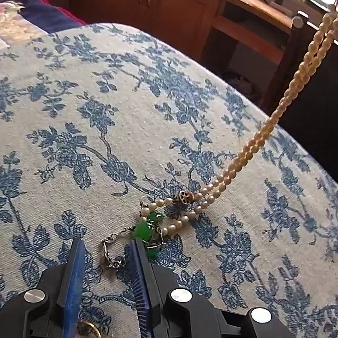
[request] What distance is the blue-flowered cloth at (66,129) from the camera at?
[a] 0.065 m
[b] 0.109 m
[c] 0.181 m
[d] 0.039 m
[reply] c
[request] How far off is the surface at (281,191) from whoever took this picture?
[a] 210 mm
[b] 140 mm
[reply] a
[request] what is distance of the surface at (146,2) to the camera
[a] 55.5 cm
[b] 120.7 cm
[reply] b
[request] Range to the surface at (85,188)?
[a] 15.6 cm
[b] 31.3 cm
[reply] a
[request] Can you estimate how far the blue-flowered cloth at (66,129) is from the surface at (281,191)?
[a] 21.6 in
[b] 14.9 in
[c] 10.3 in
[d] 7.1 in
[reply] d
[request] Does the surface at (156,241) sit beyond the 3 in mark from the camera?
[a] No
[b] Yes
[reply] b
